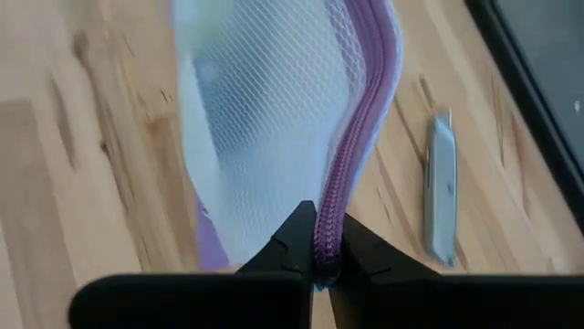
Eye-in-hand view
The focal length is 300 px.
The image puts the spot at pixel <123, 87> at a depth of 28.9 centimetres.
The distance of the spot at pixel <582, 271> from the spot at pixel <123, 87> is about 51.0 centimetres.
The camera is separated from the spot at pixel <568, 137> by 33.2 centimetres.
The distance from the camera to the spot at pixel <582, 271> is 31.1 centimetres.
